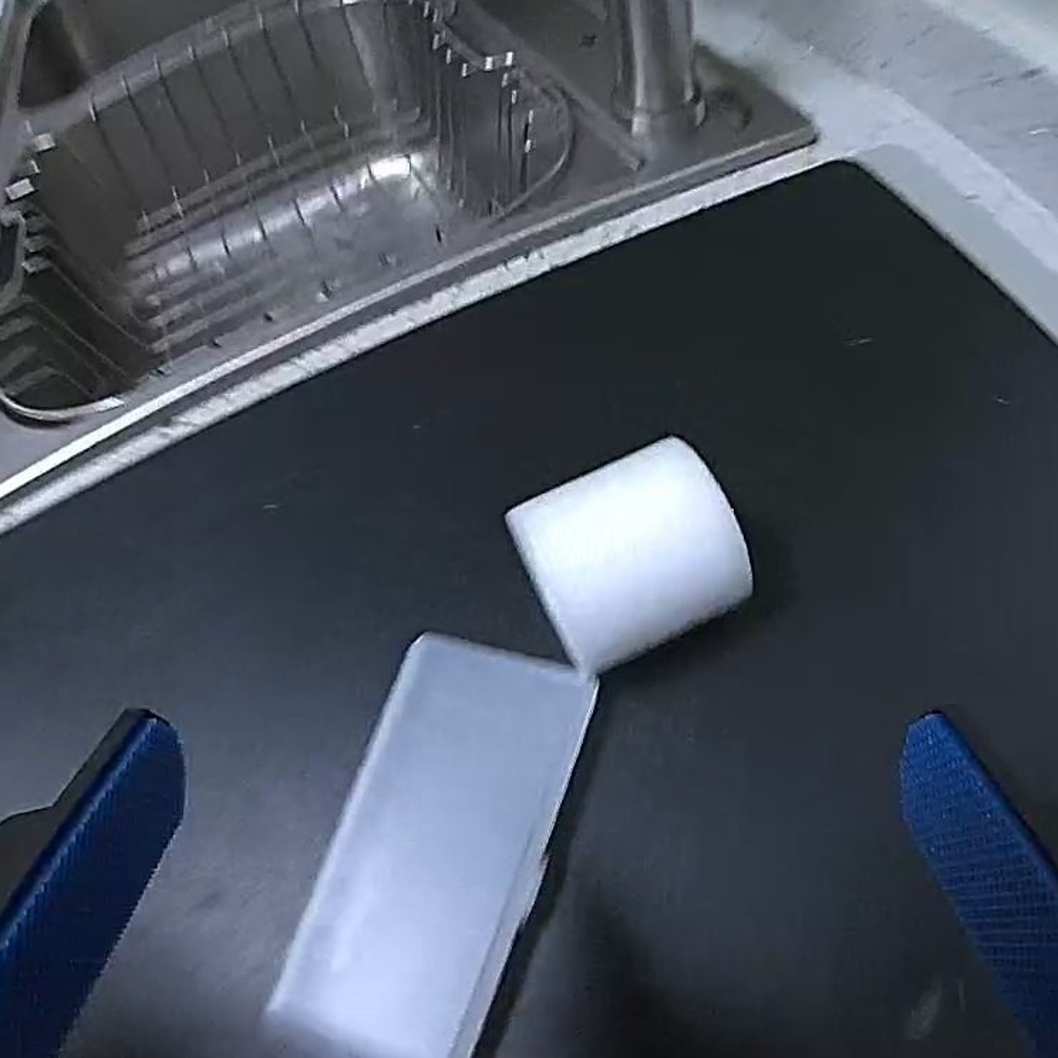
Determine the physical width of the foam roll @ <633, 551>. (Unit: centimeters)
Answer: About 4.7 centimeters.
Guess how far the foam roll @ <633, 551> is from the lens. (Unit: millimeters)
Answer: Roughly 191 millimeters from the viewpoint.
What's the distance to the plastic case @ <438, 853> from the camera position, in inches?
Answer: The depth is 7.4 inches.
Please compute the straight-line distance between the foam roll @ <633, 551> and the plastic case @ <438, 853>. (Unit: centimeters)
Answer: Straight line: 8.4 centimeters.
